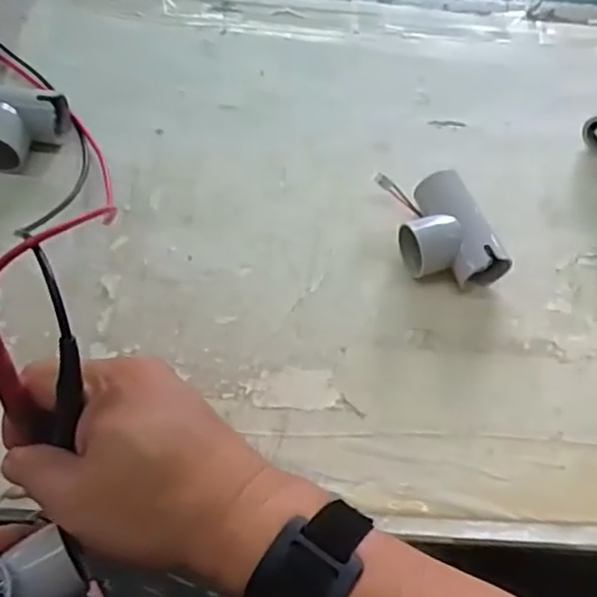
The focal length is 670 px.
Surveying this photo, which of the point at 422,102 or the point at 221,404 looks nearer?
the point at 221,404

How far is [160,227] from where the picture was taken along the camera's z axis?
0.43 metres

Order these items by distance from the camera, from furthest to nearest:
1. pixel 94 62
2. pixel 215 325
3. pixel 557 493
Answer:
pixel 94 62 > pixel 215 325 > pixel 557 493

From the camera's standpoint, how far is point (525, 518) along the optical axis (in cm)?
35.4

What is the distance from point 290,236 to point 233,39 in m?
0.19

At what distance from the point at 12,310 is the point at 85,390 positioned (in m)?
0.16

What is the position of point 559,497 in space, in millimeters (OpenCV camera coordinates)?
(143, 109, 359)

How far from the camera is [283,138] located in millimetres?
476

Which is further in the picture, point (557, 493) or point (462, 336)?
point (462, 336)

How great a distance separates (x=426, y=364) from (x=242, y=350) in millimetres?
110

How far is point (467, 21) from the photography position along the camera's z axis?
1.764ft

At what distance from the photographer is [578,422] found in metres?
0.38

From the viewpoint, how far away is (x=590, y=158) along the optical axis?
1.533 feet

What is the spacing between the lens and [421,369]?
1.290ft

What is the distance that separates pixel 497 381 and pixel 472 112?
8.50 inches

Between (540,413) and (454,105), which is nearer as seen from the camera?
(540,413)

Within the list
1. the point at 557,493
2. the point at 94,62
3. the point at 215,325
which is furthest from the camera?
the point at 94,62

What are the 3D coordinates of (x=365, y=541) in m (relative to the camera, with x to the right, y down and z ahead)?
(0.027, 0.098, 0.268)

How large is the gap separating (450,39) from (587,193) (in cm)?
17.1

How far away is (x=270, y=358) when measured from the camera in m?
0.39

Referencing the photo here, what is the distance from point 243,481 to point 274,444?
95mm

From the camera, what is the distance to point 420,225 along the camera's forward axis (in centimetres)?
39.9

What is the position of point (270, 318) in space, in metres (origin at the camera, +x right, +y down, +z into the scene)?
(-0.017, 0.012, 0.405)
